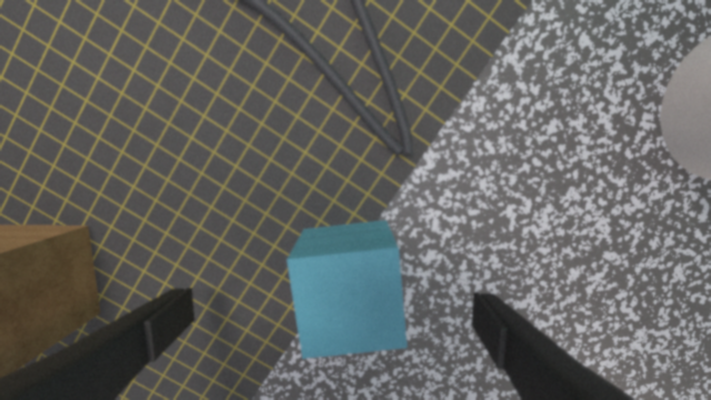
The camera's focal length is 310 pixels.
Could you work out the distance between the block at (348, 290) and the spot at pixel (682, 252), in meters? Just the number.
0.131
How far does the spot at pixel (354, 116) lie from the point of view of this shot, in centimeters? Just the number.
10.9
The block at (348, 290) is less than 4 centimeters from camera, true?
no
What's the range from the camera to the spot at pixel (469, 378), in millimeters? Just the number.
129
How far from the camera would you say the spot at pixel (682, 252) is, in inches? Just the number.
4.7
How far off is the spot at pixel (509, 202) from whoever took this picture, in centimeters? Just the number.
11.6
